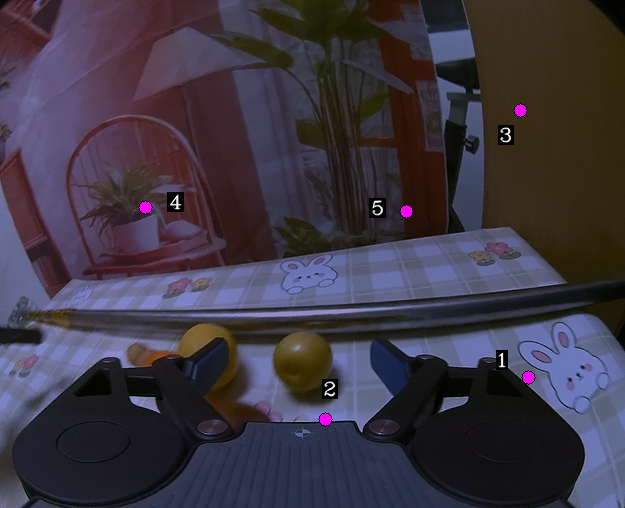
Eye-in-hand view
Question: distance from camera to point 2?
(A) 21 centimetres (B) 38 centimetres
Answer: (A)

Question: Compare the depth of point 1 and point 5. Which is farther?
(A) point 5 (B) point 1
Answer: (A)

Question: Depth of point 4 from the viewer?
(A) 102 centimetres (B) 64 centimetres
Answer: (B)

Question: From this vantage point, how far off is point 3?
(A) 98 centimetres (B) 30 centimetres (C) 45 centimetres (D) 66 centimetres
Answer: (B)

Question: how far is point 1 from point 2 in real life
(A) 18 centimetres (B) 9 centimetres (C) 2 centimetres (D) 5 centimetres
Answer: (A)

